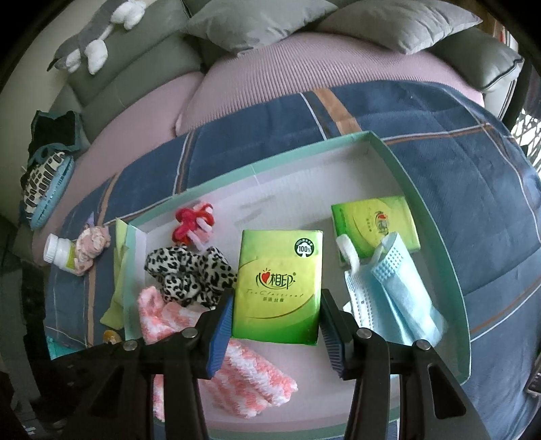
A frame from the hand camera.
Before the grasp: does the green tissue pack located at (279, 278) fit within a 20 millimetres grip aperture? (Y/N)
N

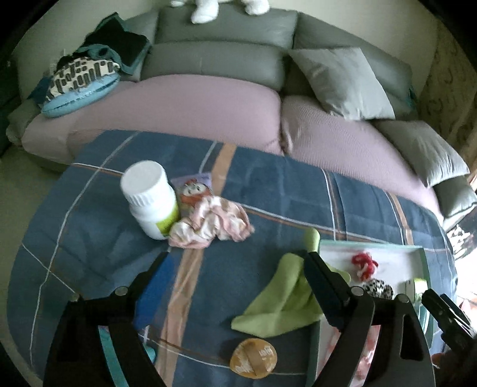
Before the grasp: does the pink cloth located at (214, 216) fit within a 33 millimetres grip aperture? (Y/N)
N

